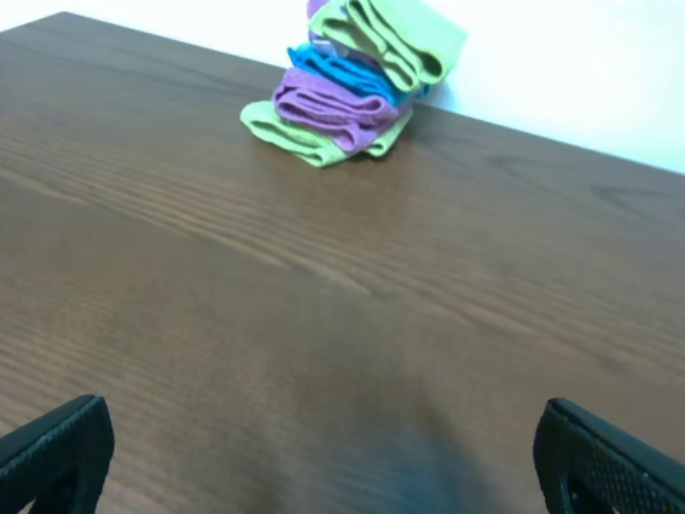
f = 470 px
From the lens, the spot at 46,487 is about seven centimetres away.
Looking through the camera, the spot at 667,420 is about twenty-nine centimetres away.
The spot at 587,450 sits eight centimetres from the camera.
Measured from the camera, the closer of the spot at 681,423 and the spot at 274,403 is the spot at 274,403.
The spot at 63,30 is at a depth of fifty-eight centimetres.
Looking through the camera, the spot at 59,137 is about forty centimetres away.
